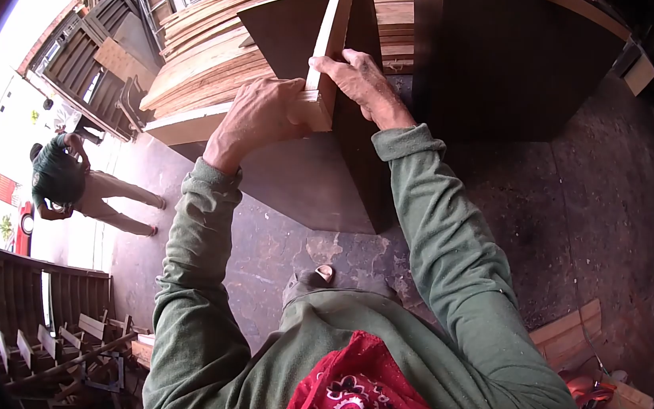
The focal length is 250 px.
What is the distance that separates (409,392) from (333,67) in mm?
349

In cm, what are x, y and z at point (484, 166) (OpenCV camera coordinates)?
(104.3, -25.7, 137.5)

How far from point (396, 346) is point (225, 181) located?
10.79 inches

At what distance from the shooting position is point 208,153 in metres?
0.28

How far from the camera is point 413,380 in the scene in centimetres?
16.9

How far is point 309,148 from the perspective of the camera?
0.42 meters

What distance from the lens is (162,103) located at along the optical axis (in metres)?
2.07

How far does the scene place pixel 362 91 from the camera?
270 millimetres

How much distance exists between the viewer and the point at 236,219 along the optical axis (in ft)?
5.36

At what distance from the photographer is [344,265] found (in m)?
1.38

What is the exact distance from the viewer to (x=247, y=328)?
4.726 ft

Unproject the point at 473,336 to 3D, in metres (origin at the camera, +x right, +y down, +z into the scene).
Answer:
(0.151, 0.138, 0.194)

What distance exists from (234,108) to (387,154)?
202 millimetres

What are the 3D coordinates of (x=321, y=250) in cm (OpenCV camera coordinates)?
(-3.2, 27.0, 142.7)

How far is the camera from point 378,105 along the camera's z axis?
0.27 metres

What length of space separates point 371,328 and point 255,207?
1.44 m
